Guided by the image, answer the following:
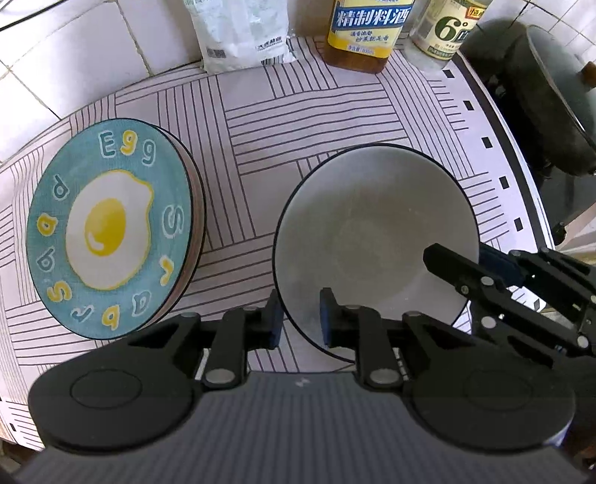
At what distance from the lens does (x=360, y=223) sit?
0.545 ft

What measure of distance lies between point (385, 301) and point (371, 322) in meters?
0.084

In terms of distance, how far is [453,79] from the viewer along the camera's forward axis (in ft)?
0.991

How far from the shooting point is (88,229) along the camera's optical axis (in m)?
0.217

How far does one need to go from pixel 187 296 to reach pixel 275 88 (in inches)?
9.22

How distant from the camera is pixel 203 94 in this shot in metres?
0.268

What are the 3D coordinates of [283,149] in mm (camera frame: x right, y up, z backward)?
(-14, 91, -265)

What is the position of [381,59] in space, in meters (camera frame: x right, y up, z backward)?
(0.095, 0.209, -0.260)

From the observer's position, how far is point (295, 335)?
0.796 ft

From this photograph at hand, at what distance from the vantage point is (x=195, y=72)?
10.78 inches

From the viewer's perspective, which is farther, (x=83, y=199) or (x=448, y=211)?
(x=83, y=199)

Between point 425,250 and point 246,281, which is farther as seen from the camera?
point 246,281

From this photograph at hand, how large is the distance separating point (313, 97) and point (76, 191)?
27.4 centimetres

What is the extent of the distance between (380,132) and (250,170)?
5.70 inches

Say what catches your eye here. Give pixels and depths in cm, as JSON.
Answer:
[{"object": "egg plate", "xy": [110, 227], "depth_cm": 21.9}, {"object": "striped mat", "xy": [297, 119], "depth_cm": 27.1}, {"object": "bowl", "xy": [376, 231], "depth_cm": 16.8}]

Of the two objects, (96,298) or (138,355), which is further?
(96,298)

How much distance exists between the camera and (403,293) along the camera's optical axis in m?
0.168

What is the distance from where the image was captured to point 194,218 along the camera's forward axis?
20.4 centimetres
